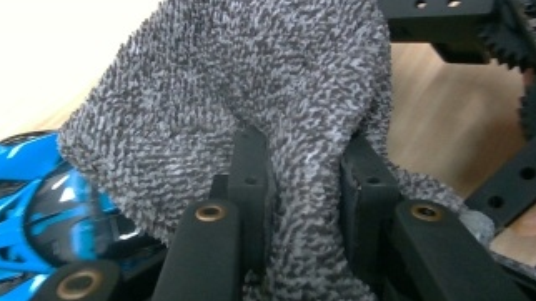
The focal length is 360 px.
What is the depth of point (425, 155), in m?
0.162
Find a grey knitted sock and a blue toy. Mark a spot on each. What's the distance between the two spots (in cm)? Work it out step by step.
Grey knitted sock: pixel (258, 83), depth ≈ 9.4 cm
Blue toy: pixel (15, 225), depth ≈ 12.0 cm
Difference in the image plane ≈ 9.3 cm
Depth difference = 12.0 - 9.4 = 2.6 cm
Distance = sqrt(difference in the image plane^2 + depth difference^2) = sqrt(9.3^2 + 2.6^2) = 9.7 cm
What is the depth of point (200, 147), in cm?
9.8
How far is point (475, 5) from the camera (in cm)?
10.5
